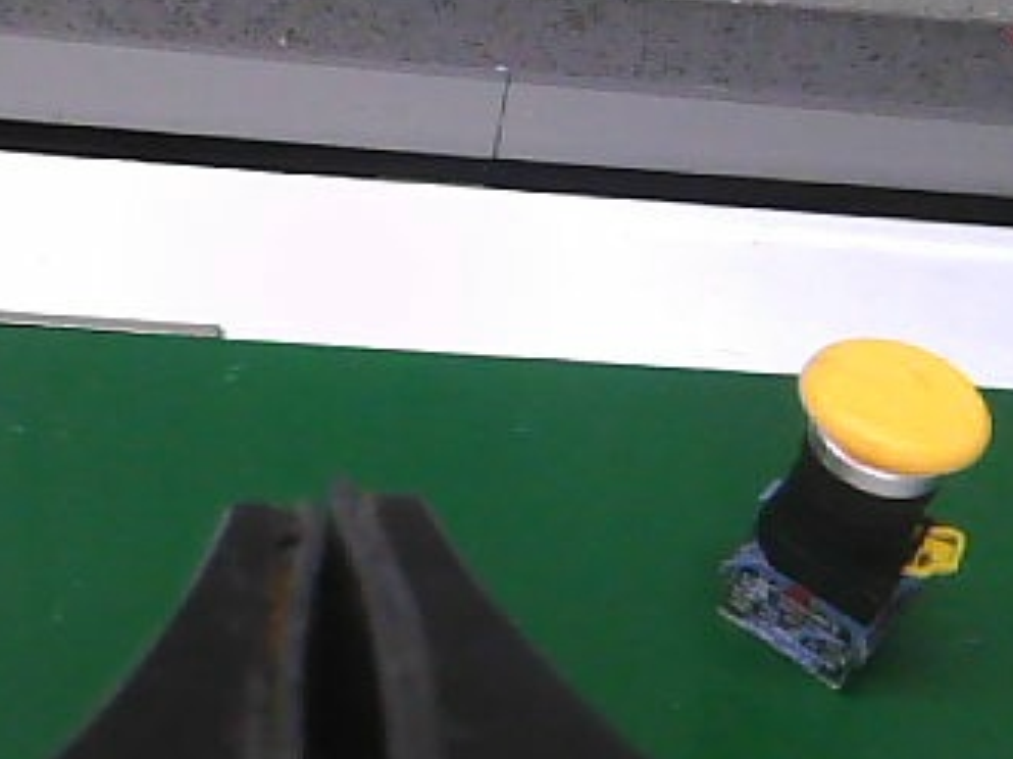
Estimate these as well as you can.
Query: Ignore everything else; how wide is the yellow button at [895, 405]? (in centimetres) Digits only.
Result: 3.6
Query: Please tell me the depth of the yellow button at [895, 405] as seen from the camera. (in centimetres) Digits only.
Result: 30.9
